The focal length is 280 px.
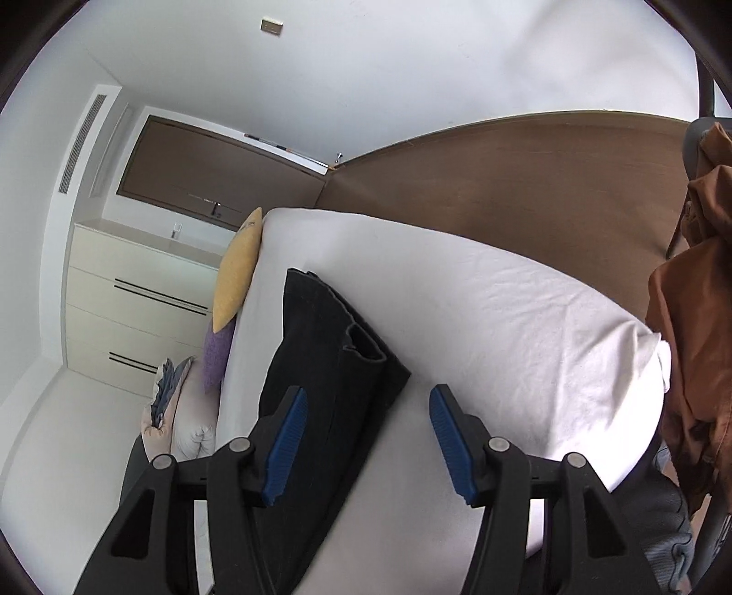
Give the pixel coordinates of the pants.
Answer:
(320, 366)

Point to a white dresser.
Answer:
(137, 298)

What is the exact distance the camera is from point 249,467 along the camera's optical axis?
69 mm

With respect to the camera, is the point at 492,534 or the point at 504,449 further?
the point at 504,449

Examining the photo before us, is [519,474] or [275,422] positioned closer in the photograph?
[519,474]

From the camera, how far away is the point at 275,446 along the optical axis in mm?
78

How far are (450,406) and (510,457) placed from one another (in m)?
0.038

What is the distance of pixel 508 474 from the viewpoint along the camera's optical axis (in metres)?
0.059

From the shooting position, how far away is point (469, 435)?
0.084 meters

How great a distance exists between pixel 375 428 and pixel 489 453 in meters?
0.110

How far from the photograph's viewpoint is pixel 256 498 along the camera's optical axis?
0.197 feet

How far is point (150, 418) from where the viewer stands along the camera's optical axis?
100.0 centimetres

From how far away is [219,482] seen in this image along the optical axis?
5.6 cm

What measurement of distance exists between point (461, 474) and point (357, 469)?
4.78 inches

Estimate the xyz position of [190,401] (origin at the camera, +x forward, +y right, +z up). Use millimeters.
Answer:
(1096, -841, -430)

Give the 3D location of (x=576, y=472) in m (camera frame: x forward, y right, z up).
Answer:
(0.053, 0.061, -0.046)

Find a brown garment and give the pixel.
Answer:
[695,330]

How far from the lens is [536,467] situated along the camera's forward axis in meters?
0.064

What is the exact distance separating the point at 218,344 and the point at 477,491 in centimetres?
118.6
